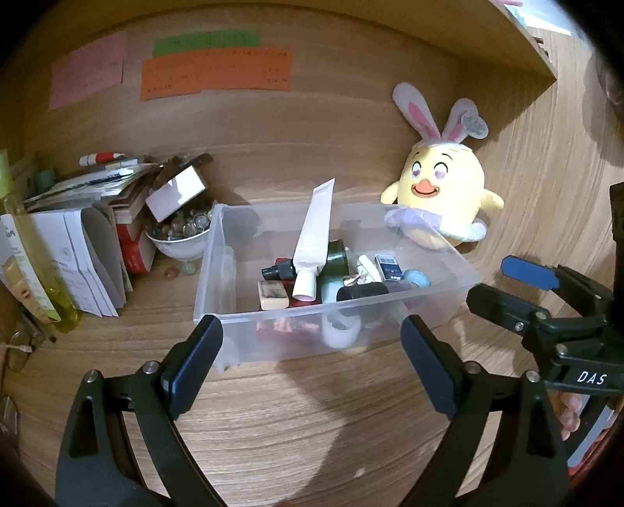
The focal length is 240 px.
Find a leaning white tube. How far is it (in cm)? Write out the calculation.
Location: (314, 234)
Endpoints: (299, 235), (328, 243)
Span in the image = √((328 − 299)² + (243 − 235)²) = 30 px
Actual span ≈ 3.2 cm
Depth = focal length × actual span ÷ span in the image = 240 × 3.2 ÷ 30 = 25.6 cm
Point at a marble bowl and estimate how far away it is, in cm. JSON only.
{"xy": [180, 236], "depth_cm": 24.5}
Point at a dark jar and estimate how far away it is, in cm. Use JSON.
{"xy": [336, 258], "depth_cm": 23.6}
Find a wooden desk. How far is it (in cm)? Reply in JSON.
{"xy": [312, 421], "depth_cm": 15.3}
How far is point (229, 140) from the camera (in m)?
0.291
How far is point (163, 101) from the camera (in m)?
0.224
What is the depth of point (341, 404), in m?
0.167
